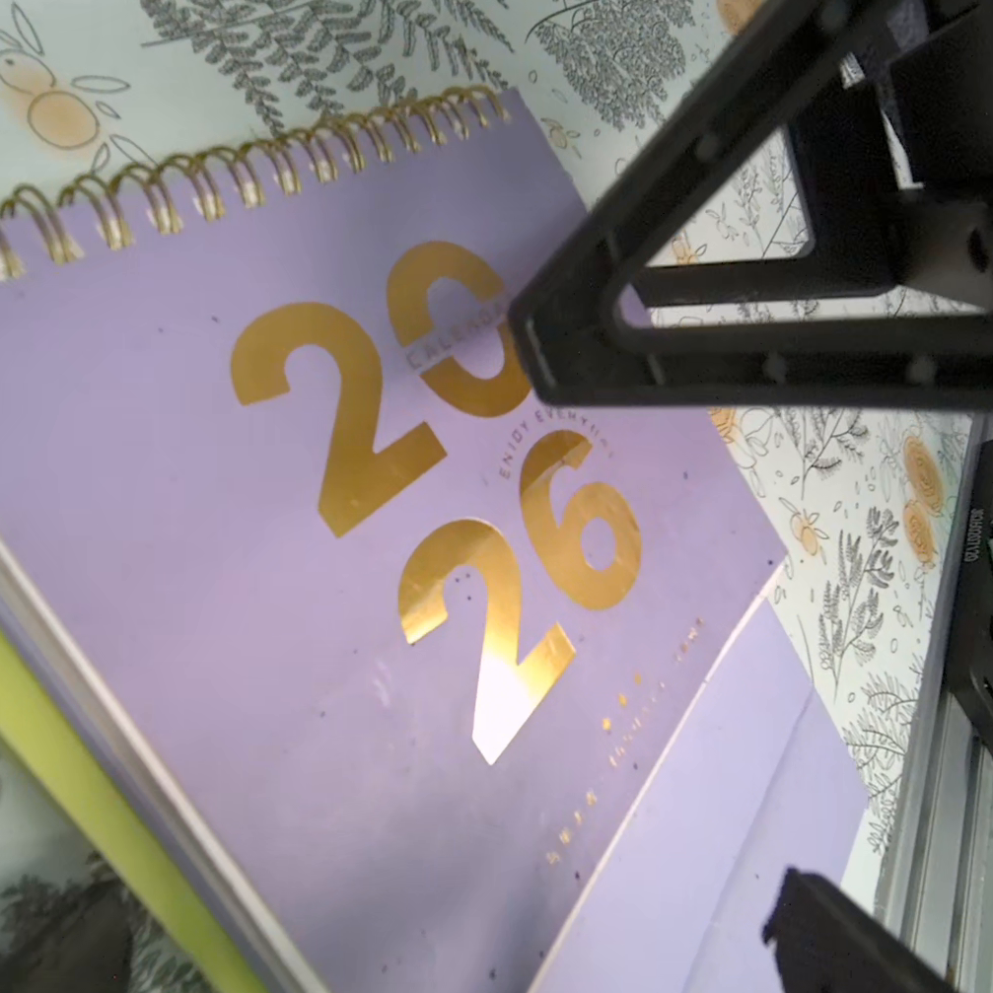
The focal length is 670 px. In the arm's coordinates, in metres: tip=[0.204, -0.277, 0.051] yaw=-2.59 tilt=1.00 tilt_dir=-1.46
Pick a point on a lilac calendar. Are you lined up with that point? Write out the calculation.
Lilac calendar: pixel (389, 596)
Where the gripper would land if it went straight down: (413, 899)
Error right in the picture ≈ -0.007 m
Error up in the picture ≈ 0.043 m
Picture right, in the arm's axes = (cos(yaw), sin(yaw)) = (cos(-2.59), sin(-2.59)) = (-0.852, -0.524)
Picture up, in the arm's axes = (-sin(yaw), cos(yaw)) = (0.524, -0.852)
Move = error right · picture right + error up · picture up = -0.007 · (-0.852, -0.524) + 0.043 · (0.524, -0.852) = (0.028, -0.033) m
Goal = tip + move = (0.204, -0.277) + (0.028, -0.033) = (0.232, -0.310) m
Distance to move = √(0.028² + (-0.033)²) = 0.043 m
Lined up (within 0.02 m)? 0.043 ≥ 0.02, so no
